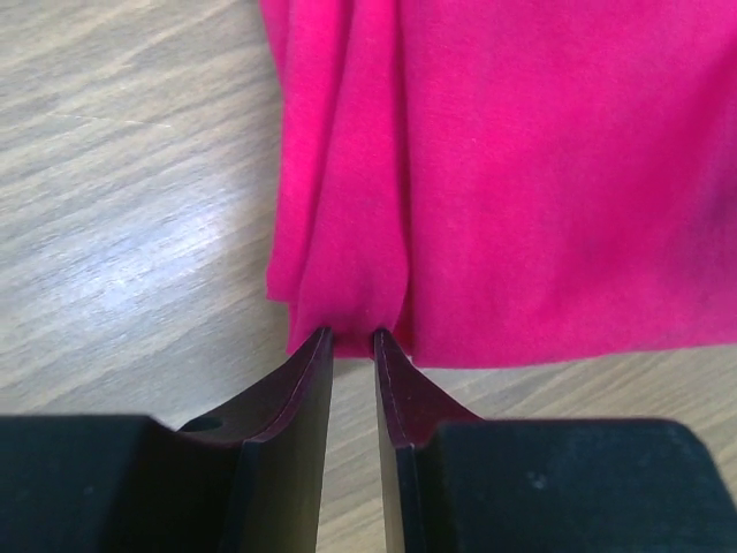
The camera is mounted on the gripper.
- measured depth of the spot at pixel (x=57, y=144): 138 millimeters
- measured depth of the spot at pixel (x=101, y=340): 152 millimeters
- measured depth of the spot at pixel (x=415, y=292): 139 millimeters
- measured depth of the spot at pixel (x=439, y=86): 125 millimeters
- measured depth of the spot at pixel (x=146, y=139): 143 millimeters
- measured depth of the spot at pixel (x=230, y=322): 160 millimeters
